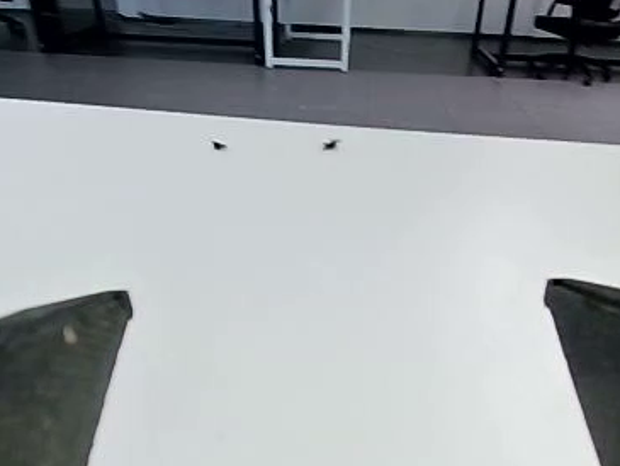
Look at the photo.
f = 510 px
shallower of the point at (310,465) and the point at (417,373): point at (310,465)
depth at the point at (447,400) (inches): 8.7
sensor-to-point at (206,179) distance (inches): 16.6
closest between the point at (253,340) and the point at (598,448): point at (598,448)
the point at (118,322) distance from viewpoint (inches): 3.6
